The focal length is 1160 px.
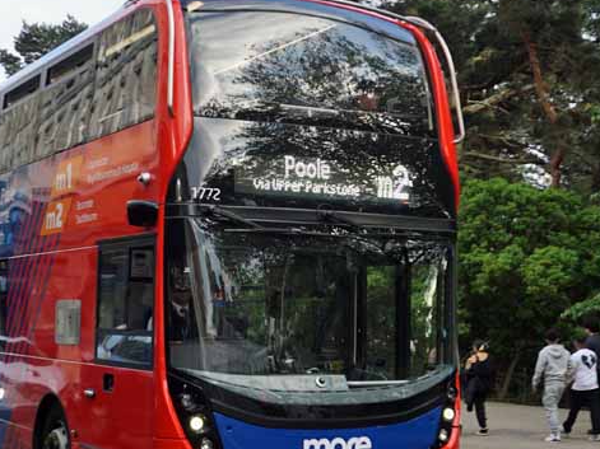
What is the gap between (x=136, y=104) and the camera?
28.3ft

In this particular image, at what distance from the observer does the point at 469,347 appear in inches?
1140

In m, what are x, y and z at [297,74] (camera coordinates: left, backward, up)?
(0.02, -8.62, 1.11)

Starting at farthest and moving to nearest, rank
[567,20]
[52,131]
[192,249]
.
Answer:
[567,20] → [52,131] → [192,249]

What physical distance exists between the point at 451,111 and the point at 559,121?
2305 centimetres

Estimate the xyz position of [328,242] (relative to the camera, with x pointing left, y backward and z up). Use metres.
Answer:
(-0.20, -8.32, -0.13)

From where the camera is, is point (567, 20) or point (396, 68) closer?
point (396, 68)

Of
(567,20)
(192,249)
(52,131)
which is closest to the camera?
(192,249)

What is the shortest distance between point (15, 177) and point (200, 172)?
4009 mm

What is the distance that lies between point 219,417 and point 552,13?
2522 centimetres

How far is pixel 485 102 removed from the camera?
3383 cm

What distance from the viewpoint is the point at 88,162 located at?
9470mm

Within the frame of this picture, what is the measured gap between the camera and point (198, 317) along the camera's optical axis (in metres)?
7.81

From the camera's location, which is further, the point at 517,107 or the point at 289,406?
the point at 517,107

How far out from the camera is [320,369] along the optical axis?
26.7ft

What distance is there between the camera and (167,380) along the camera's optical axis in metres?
7.78

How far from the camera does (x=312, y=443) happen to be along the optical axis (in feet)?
26.2

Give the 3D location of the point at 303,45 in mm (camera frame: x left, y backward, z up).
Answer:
(-27, -8748, 1347)

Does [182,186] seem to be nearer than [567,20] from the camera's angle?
Yes

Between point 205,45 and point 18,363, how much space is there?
13.4 ft

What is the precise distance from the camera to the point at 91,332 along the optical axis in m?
9.11

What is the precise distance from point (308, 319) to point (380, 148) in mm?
1464

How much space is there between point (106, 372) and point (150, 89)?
2.15m
